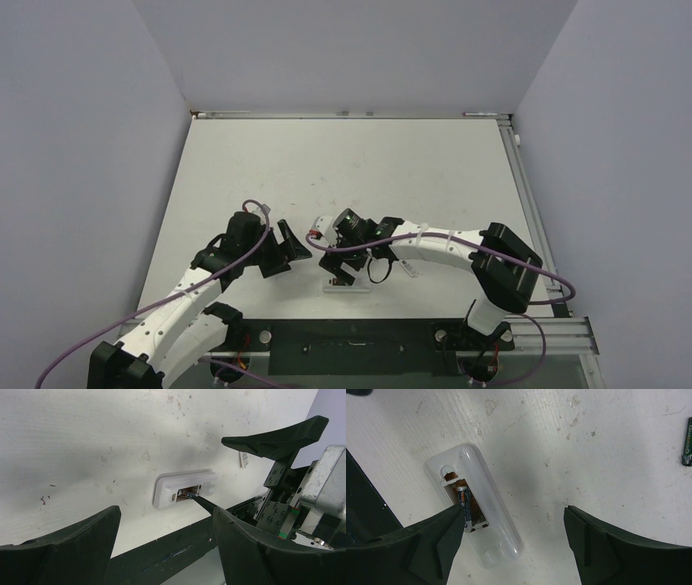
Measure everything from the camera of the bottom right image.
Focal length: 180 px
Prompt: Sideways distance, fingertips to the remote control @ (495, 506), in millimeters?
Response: 18mm to the left.

